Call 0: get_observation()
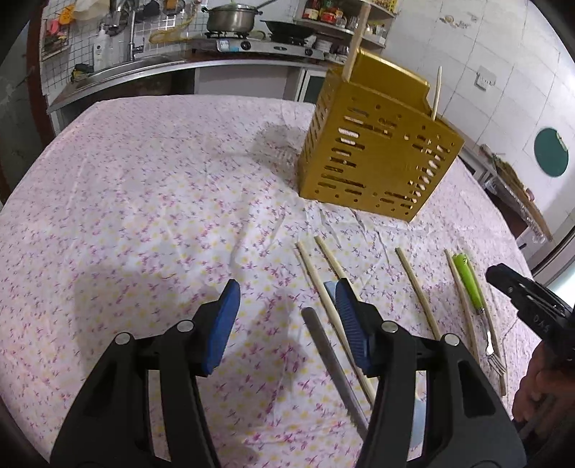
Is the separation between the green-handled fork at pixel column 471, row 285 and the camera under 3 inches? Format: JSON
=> {"value": false}
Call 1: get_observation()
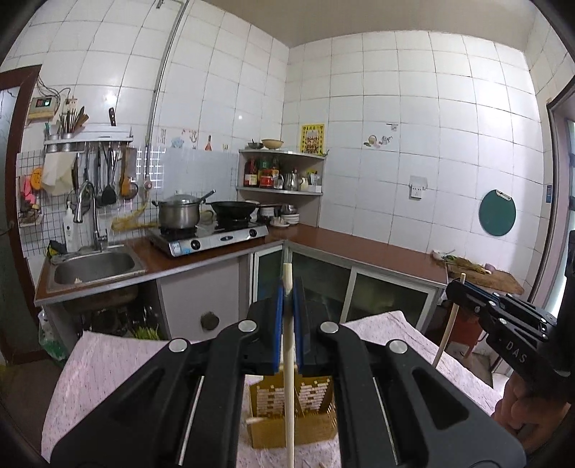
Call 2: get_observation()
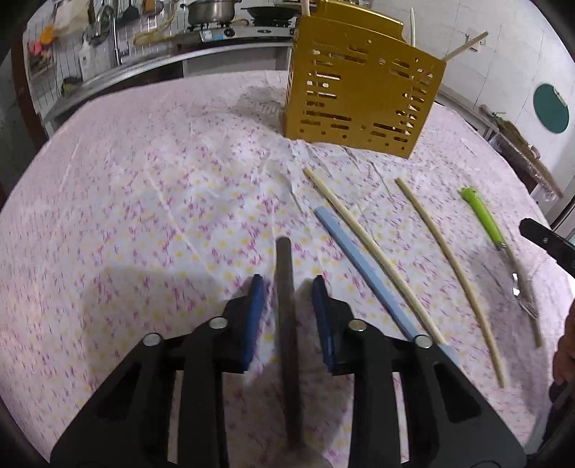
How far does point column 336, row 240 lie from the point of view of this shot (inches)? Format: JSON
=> {"value_in": 5.7}
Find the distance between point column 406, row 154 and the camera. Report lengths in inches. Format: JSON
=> {"value_in": 8.8}
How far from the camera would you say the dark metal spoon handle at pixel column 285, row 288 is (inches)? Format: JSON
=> {"value_in": 4.8}
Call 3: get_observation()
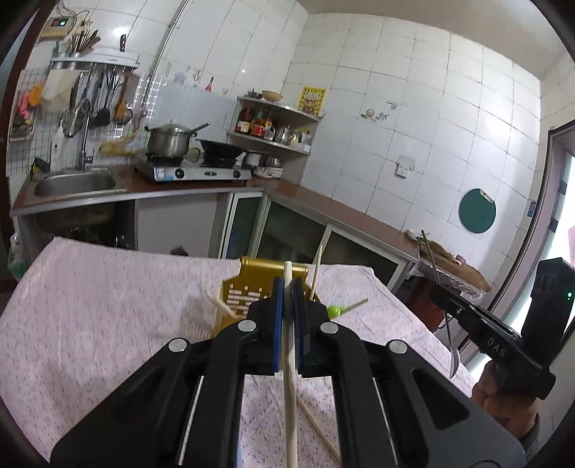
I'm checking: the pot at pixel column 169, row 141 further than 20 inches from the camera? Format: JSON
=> {"value": true}
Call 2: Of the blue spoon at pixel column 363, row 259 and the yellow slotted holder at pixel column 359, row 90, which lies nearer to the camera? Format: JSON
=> {"value": "blue spoon"}
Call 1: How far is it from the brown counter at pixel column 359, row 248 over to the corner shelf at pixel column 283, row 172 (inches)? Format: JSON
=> {"value_in": 39.0}
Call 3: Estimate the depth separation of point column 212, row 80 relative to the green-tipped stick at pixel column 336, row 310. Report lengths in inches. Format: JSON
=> {"value_in": 41.7}
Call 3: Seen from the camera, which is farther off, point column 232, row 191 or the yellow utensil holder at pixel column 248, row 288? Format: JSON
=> {"value": "point column 232, row 191"}
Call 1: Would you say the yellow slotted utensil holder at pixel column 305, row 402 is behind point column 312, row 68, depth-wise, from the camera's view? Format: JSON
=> {"value": false}
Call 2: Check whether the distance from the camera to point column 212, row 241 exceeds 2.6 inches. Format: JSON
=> {"value": true}
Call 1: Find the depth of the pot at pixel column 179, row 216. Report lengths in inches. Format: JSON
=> {"value_in": 42.2}
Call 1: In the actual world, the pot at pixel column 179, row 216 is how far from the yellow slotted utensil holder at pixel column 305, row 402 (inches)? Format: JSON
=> {"value_in": 41.0}
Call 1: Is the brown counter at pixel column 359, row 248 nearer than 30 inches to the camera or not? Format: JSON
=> {"value": false}
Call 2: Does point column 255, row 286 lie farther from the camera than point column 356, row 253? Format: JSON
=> {"value": false}
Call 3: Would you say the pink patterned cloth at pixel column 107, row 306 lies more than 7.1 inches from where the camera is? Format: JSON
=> {"value": true}
